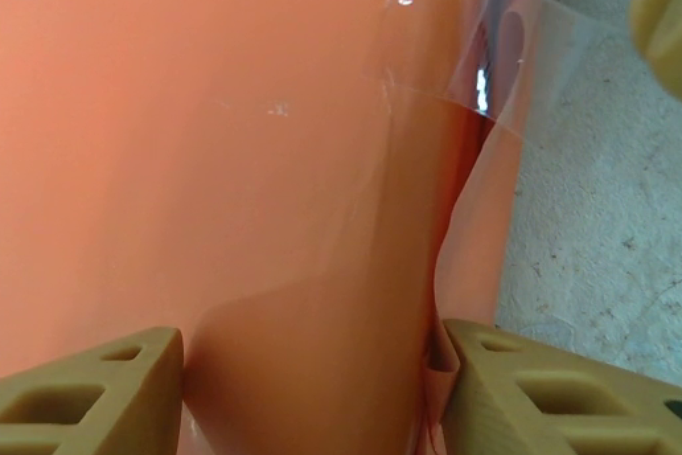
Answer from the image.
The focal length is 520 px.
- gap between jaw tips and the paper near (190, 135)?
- 4.4 cm away.
